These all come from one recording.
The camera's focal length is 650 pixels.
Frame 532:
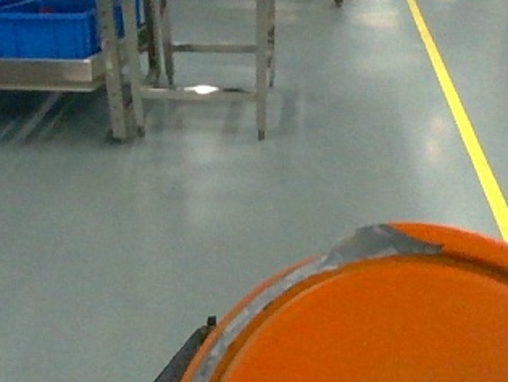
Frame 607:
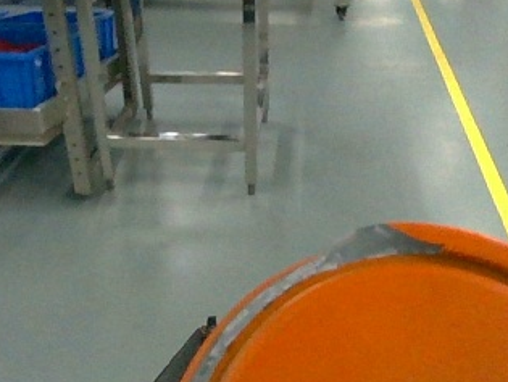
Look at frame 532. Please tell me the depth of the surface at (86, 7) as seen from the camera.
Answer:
about 256.0 centimetres
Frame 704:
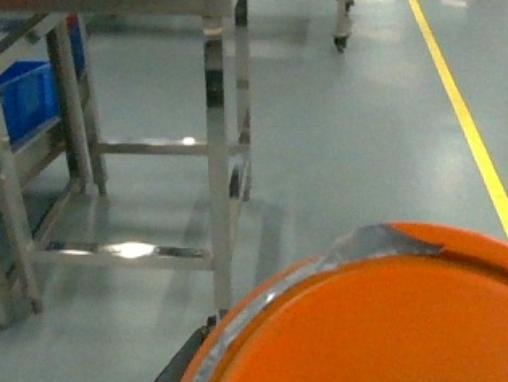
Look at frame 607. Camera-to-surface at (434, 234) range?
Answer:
about 7.3 centimetres
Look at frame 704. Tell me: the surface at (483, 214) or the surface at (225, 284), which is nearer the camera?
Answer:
the surface at (225, 284)
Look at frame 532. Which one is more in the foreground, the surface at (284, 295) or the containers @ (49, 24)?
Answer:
the surface at (284, 295)
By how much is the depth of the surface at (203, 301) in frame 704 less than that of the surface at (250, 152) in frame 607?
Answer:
37.7 centimetres
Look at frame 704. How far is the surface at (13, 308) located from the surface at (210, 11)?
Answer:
about 89.2 centimetres
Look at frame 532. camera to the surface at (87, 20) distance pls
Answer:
about 220.2 centimetres
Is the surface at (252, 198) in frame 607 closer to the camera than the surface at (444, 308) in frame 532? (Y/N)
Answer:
N
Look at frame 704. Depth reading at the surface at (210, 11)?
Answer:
about 118.9 centimetres
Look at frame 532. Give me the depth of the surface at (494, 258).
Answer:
about 7.1 centimetres
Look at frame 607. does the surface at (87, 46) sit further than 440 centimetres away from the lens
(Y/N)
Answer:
N
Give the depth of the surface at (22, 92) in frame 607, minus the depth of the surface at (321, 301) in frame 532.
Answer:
174.0 centimetres
